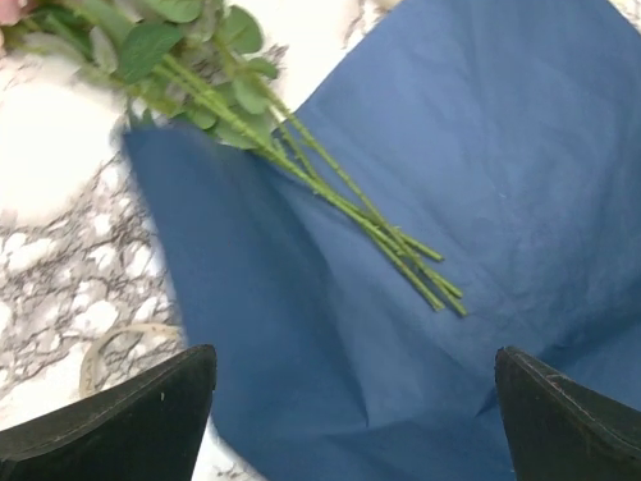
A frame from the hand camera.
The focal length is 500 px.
Say how far the tool tip is from the blue wrapping paper sheet at (603, 218). Use centimeters. Round it. Reply in plain English. It measures 36 centimetres.
